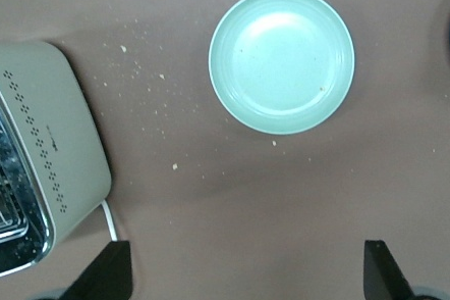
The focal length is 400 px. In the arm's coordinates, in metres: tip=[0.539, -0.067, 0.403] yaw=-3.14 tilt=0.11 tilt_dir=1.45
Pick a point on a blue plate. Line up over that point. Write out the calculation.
Blue plate: at (281, 61)
Where the gripper would land: (270, 88)
Offset right in the image ≈ 0.015 m
Offset up in the image ≈ 0.037 m
Image right, in the arm's axes = (cos(yaw), sin(yaw)) = (cos(-3.14), sin(-3.14)) = (-1.000, -0.002)
Image up, in the arm's axes = (-sin(yaw), cos(yaw)) = (0.002, -1.000)
Move = offset right × image right + offset up × image up = 0.015 × (-1.000, -0.002) + 0.037 × (0.002, -1.000) = (-0.015, -0.037) m
New position = tip + move = (0.539, -0.067) + (-0.015, -0.037) = (0.524, -0.104) m
Distance to move = √((-0.015)² + (-0.037)²) = 0.040 m
Lined up before moving (within 0.02 m)? 0.040 ≥ 0.02, so no
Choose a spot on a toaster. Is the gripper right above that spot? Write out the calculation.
Toaster: at (27, 171)
Where the gripper would land: (270, 88)
Offset right in the image ≈ -0.245 m
Offset up in the image ≈ -0.053 m
Image right, in the arm's axes = (cos(yaw), sin(yaw)) = (cos(-3.14), sin(-3.14)) = (-1.000, -0.002)
Image up, in the arm's axes = (-sin(yaw), cos(yaw)) = (0.002, -1.000)
Move = offset right × image right + offset up × image up = -0.245 × (-1.000, -0.002) + (-0.053) × (0.002, -1.000) = (0.245, 0.053) m
New position = tip + move = (0.539, -0.067) + (0.245, 0.053) = (0.784, -0.014) m
Distance to move = √(0.245² + 0.053²) = 0.251 m
Lined up (within 0.02 m)? 0.251 ≥ 0.02, so no
